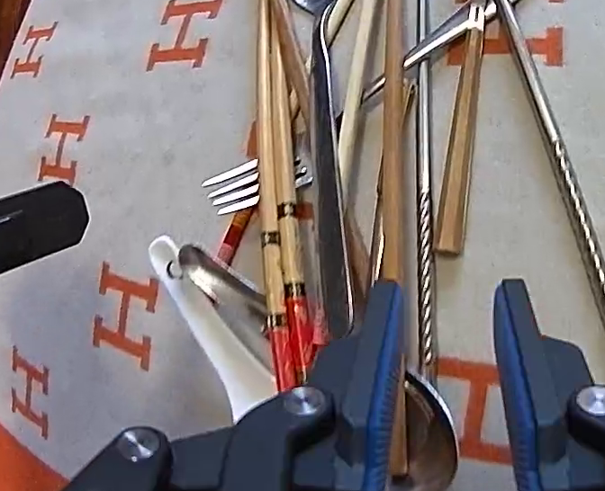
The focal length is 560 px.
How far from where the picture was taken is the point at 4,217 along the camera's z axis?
134 millimetres

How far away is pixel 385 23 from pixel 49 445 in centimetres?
29.2

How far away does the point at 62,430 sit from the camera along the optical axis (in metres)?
0.282

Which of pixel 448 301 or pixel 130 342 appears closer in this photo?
pixel 448 301

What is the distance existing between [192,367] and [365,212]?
104 millimetres

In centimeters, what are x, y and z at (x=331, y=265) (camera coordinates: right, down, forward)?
(1.0, 0.7, 19.6)

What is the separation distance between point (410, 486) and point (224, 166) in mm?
152

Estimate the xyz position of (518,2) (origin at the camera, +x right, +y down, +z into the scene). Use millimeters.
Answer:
(81, -93, 184)

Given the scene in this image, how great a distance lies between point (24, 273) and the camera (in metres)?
0.318

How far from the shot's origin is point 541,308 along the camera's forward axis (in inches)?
6.58

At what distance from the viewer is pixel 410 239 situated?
19.3cm

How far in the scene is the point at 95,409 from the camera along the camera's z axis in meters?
0.268

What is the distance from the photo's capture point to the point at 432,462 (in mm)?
162

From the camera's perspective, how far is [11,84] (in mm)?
374

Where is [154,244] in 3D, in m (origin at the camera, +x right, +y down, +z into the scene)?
(-0.059, 0.001, 0.212)

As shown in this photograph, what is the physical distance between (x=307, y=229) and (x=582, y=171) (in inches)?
4.17

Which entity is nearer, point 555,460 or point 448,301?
point 555,460

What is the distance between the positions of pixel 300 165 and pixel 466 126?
0.069 meters

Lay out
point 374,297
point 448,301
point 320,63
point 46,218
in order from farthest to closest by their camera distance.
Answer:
point 320,63, point 448,301, point 46,218, point 374,297

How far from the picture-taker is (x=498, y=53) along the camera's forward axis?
0.613 ft

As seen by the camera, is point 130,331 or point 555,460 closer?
point 555,460

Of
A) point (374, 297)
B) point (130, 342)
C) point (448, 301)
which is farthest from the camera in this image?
point (130, 342)

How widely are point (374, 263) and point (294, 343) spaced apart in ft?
0.132
